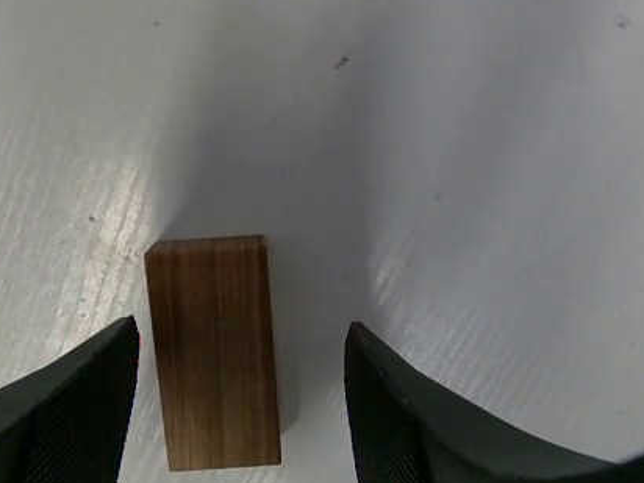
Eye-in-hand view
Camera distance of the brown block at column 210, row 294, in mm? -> 150mm
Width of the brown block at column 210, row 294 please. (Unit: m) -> 0.029m
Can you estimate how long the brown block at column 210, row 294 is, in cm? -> 6.0cm
